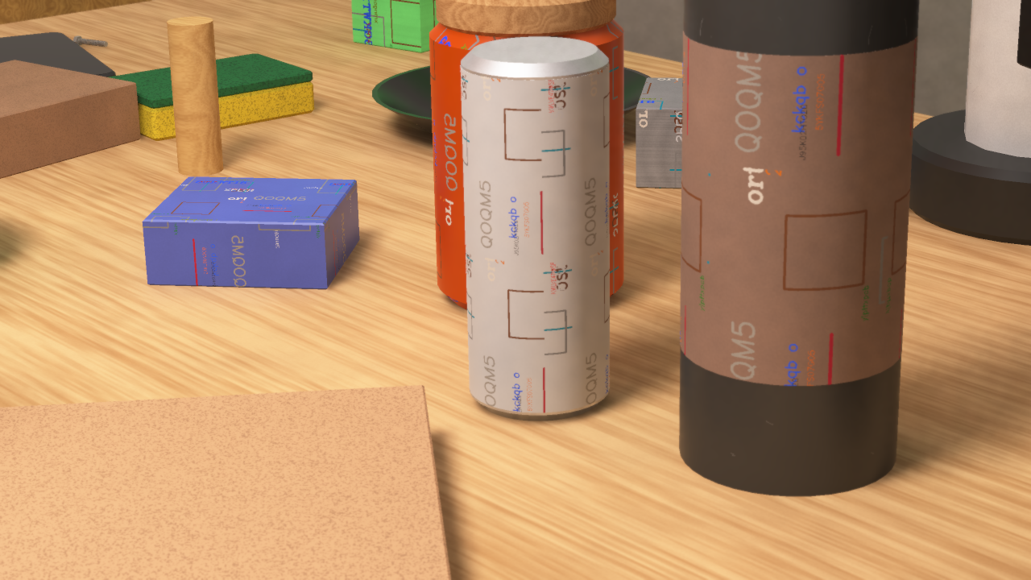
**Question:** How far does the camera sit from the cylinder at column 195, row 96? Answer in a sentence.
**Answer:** From the lens, the cylinder at column 195, row 96 is about 102.3 cm away.

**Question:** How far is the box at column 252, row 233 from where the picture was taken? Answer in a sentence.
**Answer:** The camera sees the box at column 252, row 233 at a depth of 85.4 cm.

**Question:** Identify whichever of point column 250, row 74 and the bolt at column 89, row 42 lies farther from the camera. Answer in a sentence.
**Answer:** Seen from the camera, of point column 250, row 74 and the bolt at column 89, row 42 the further one is the bolt at column 89, row 42.

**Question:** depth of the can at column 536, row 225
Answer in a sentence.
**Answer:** The can at column 536, row 225 is at a depth of 68.6 cm.

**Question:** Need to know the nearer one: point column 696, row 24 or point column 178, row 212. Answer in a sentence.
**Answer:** Of point column 696, row 24 and point column 178, row 212, the shallower in depth is point column 696, row 24.

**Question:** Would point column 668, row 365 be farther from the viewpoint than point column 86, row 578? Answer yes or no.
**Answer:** Yes.

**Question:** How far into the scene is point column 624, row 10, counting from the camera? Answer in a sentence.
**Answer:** The distance from the camera to point column 624, row 10 is 347.4 cm.

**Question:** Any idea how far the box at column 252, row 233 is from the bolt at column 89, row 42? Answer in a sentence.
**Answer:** Measured in 3D, the distance from the box at column 252, row 233 to the bolt at column 89, row 42 is 55.3 cm.

